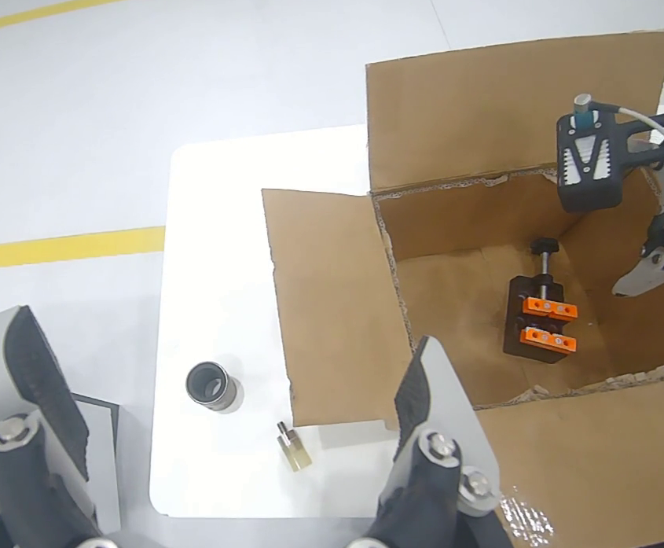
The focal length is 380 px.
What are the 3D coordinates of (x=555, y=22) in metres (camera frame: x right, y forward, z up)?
(0.935, 1.856, 1.056)

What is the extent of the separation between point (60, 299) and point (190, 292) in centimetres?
90.2

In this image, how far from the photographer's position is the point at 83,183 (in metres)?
1.32

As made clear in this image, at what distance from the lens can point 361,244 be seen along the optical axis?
39.0 centimetres

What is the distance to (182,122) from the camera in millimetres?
1489

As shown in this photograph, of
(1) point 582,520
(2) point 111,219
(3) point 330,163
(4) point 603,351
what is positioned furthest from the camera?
(2) point 111,219

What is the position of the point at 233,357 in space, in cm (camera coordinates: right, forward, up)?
(-13.2, 49.6, -11.3)

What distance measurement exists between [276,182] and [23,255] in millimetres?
1139

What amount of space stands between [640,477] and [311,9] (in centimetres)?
205.9

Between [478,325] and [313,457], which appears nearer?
[313,457]

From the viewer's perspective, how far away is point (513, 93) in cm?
41.5

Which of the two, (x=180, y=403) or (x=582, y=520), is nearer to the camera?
(x=582, y=520)

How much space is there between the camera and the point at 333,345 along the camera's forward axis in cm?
32.7

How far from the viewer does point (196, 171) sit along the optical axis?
62.6 cm

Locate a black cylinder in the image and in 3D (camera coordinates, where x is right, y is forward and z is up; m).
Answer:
(211, 386), at (-0.138, 0.414, -0.130)

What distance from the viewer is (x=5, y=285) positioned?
1.10 m

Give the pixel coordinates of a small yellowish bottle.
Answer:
(295, 448)

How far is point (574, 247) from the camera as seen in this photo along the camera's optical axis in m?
0.59

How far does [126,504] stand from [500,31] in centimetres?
226.4
